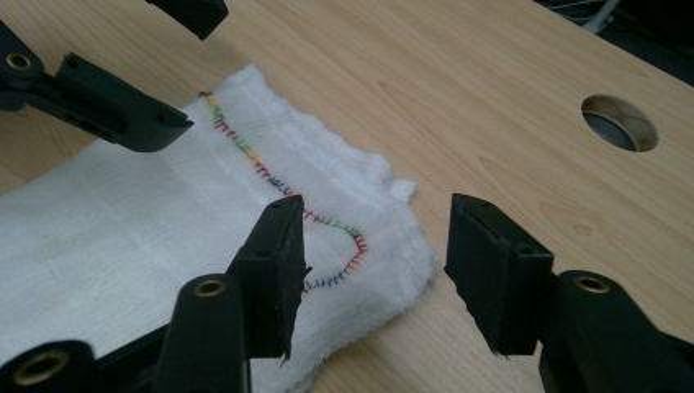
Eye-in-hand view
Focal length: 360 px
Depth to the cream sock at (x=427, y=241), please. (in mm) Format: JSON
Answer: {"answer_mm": null}
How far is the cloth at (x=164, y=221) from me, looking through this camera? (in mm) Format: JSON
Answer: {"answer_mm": 143}
